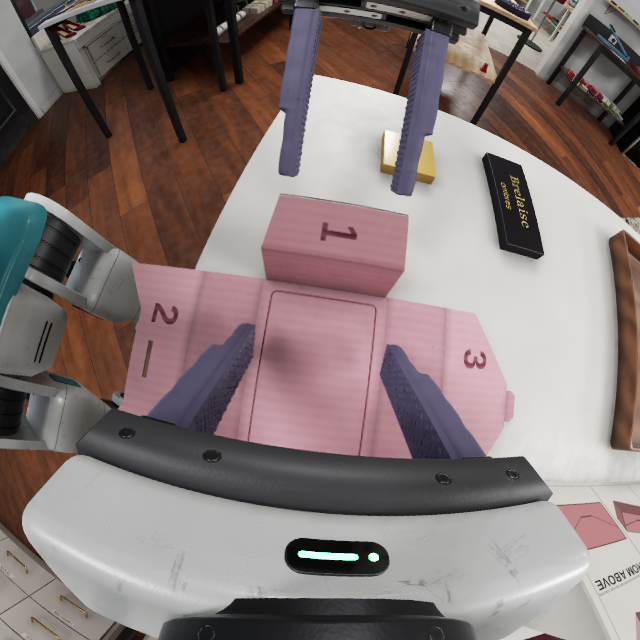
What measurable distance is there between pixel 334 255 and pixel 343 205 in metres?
0.041

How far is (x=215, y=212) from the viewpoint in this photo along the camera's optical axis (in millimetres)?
1186

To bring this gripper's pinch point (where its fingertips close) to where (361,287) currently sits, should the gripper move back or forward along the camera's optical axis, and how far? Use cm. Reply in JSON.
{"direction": "forward", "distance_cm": 2.9}

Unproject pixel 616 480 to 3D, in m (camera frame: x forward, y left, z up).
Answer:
(0.220, -0.378, -0.205)

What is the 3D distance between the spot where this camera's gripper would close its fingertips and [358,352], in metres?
0.042

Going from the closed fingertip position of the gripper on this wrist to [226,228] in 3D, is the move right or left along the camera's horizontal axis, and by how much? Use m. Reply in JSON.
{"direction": "left", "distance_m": 0.083}

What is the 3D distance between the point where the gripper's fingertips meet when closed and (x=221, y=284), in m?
0.100

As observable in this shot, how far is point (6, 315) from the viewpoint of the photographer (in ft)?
0.748

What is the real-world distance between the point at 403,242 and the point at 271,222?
82 mm

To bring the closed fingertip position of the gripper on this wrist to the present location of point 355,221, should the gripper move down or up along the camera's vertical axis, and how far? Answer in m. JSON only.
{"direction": "up", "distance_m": 0.078}

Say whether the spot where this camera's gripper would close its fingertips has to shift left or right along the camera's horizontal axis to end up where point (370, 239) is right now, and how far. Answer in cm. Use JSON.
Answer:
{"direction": "right", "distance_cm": 3.1}

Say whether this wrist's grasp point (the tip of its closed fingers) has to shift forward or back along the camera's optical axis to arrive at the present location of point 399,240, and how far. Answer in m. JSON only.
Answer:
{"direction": "back", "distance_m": 0.028}

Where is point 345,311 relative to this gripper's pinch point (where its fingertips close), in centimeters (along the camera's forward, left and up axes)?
(3.6, -2.1, 2.8)

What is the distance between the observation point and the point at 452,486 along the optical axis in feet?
0.214

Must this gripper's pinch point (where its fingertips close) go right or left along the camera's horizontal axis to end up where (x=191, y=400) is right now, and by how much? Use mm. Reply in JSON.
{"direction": "left", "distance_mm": 47}

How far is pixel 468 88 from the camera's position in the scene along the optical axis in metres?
1.596

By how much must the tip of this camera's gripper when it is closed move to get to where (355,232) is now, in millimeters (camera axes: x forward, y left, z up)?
(-28, -22, 74)

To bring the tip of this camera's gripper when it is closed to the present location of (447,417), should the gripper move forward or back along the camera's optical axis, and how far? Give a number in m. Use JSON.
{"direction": "back", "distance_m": 0.089}

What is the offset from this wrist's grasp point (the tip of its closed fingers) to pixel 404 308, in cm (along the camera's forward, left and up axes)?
(4.1, -7.0, 3.0)

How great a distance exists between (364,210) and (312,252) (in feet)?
0.158
